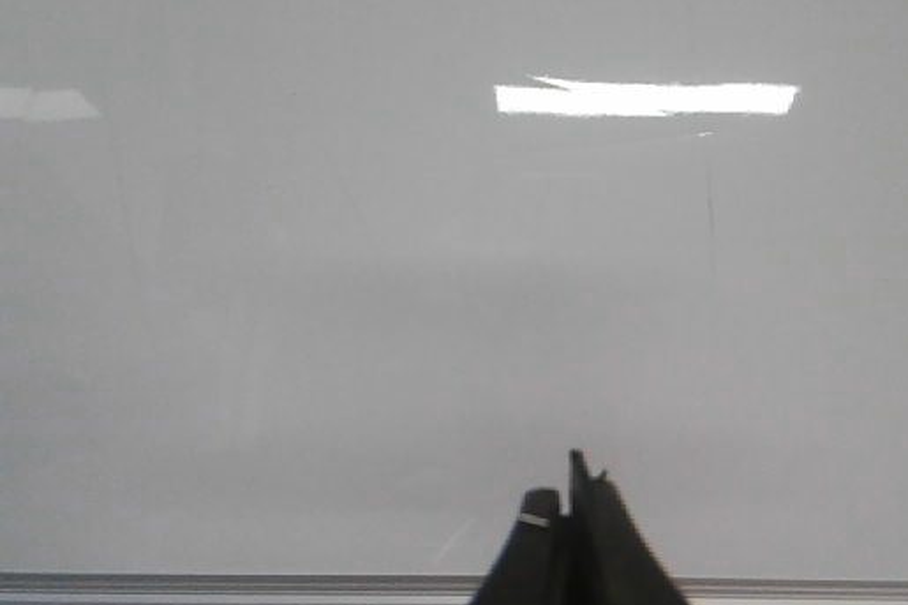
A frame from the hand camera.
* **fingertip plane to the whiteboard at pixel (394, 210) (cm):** 23.2
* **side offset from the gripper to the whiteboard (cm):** 6.9 to the left
